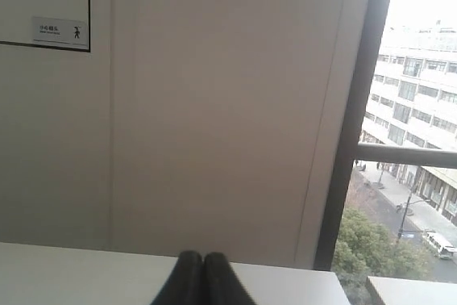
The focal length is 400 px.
Question: How far from the camera would you say the small white tag at x=58, y=32 is, in millimetres?
Answer: About 916 millimetres

Question: What would the small white tag at x=58, y=32 measure tip to tip, in millimetres?
Answer: About 126 millimetres

